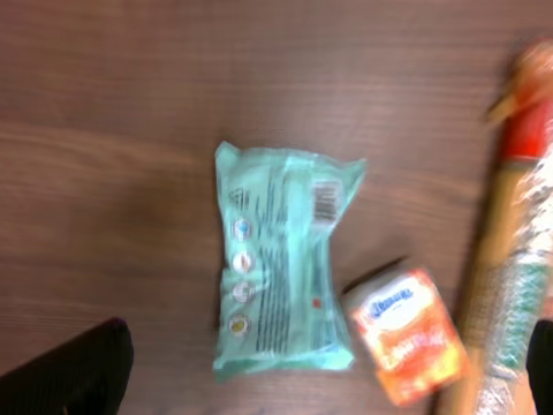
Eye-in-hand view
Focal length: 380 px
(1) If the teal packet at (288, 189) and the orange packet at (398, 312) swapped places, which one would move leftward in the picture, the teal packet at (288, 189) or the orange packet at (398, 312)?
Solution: the orange packet
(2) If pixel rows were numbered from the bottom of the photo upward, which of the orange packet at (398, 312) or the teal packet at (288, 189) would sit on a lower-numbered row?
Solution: the orange packet
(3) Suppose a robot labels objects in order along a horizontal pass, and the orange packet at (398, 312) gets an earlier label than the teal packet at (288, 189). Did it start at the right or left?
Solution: right
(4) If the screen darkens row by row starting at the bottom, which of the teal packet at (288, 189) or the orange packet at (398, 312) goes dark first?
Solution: the orange packet
